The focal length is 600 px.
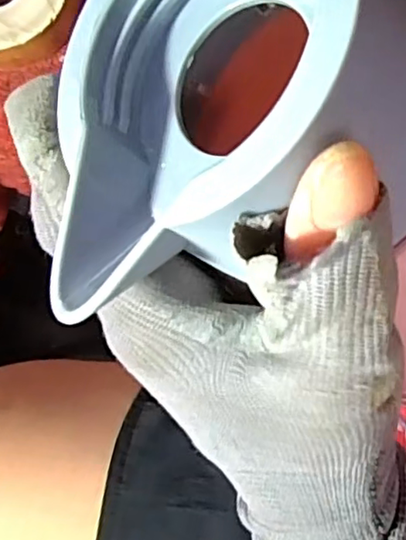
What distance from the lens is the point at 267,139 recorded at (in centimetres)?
10.9

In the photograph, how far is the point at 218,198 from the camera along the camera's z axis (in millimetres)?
114

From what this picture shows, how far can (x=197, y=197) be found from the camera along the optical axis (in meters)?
0.117

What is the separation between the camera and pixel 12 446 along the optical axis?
1.099ft

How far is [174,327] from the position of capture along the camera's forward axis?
153mm

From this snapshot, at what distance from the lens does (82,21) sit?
0.505ft

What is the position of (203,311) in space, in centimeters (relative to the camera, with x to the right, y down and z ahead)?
(0.1, 1.0, 15.3)

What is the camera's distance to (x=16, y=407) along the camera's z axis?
0.356 meters

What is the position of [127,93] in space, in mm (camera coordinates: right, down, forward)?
(-20, -47, 158)

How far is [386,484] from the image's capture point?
0.567 ft

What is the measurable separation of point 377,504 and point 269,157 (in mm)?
111

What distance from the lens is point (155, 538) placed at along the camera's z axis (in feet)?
1.060

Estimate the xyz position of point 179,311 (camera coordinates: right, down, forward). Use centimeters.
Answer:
(-0.5, 1.0, 15.3)
